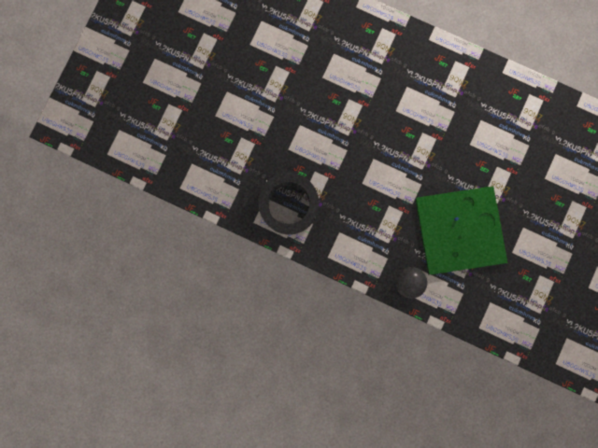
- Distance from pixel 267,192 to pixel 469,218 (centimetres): 37.7
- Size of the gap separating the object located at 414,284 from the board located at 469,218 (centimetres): 1.5
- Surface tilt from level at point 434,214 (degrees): 0
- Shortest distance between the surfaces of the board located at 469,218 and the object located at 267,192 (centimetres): 18.2
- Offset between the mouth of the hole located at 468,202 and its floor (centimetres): 0.4
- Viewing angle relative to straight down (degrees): 4
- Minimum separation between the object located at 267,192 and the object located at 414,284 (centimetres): 18.1
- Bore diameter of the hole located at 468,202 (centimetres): 2.3
